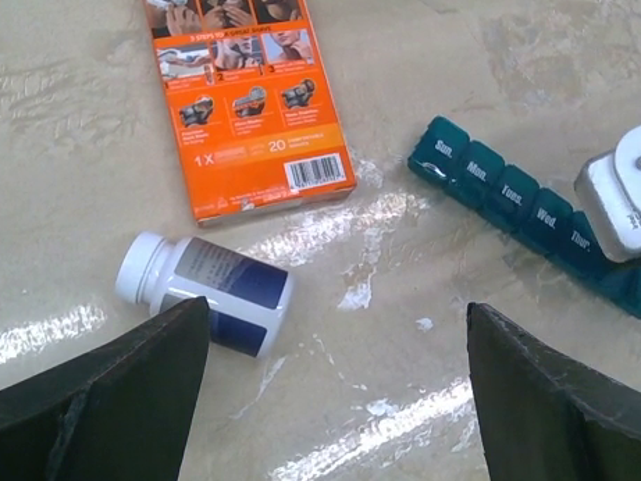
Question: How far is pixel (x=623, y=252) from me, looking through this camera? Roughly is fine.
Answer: Around 201 mm

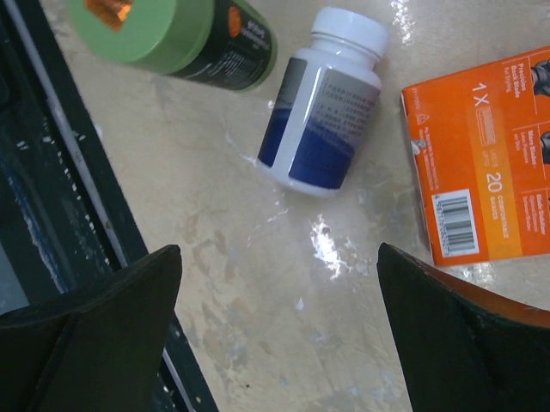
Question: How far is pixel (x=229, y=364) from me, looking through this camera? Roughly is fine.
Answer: Around 276 mm

